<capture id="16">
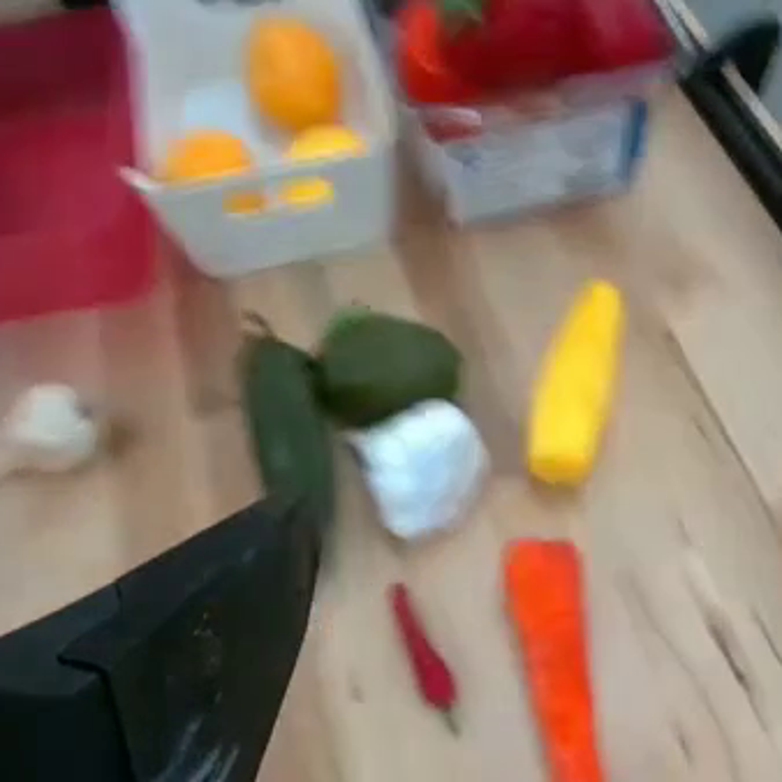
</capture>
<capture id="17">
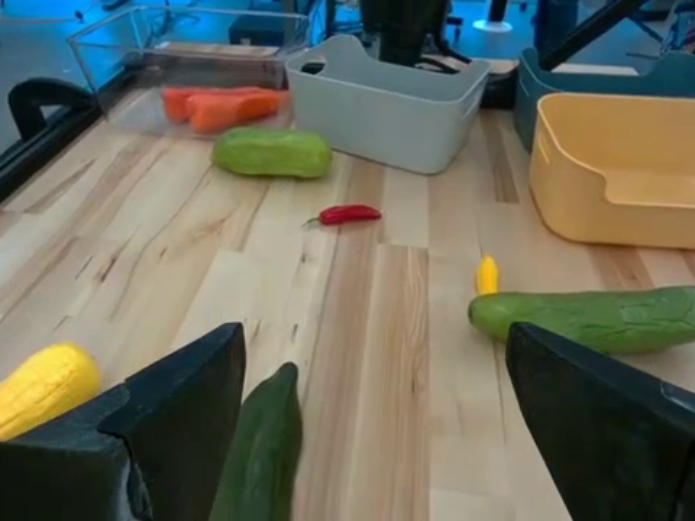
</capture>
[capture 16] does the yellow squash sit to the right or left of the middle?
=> right
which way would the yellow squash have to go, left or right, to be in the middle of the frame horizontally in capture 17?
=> right
